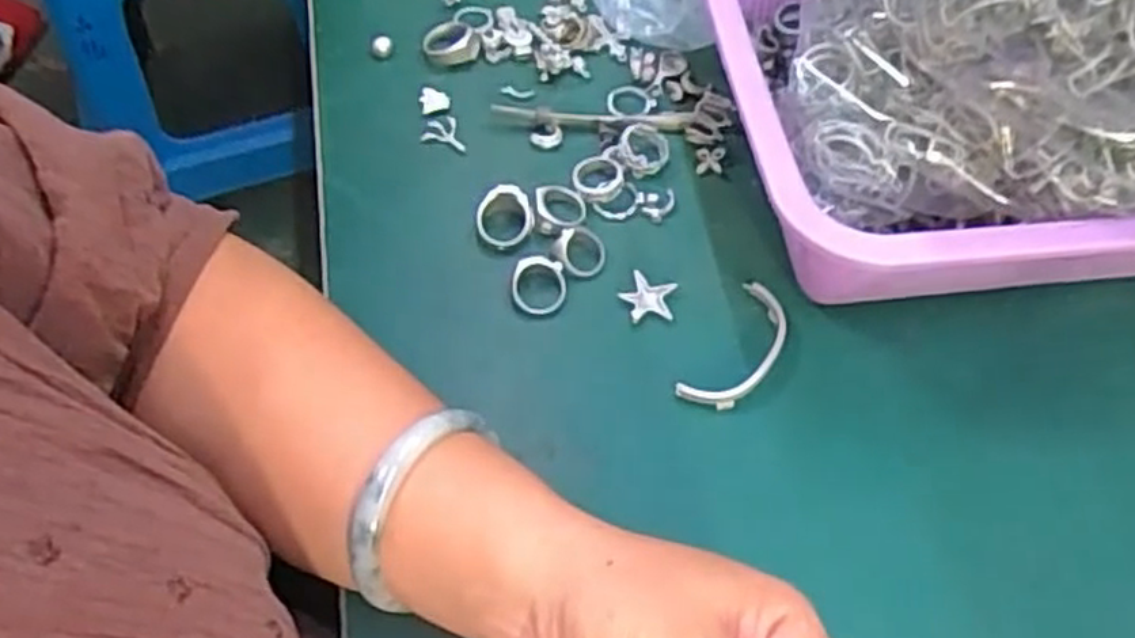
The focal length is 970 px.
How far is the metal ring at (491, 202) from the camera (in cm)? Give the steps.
Edge pixels: (505, 184), (505, 250)
Physical size ≈ 2.9 cm
Size in pixels = 250 - 184 = 66 px
Distance from the camera = focal length × physical size / size in pixels = 970 × 2.9 / 66 = 42.6 cm
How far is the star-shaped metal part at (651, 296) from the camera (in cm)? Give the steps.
Edge pixels: (618, 293), (672, 293)
Physical size ≈ 2.3 cm
Size in pixels = 672 - 618 = 54 px
Distance from the camera = focal length × physical size / size in pixels = 970 × 2.3 / 54 = 41.3 cm
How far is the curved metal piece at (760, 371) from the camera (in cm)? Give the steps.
Edge pixels: (770, 290), (693, 403)
Physical size ≈ 5.7 cm
Size in pixels = √((770 - 693)² + (403 - 290)²) = 137 px
Distance from the camera = focal length × physical size / size in pixels = 970 × 5.7 / 137 = 40.4 cm
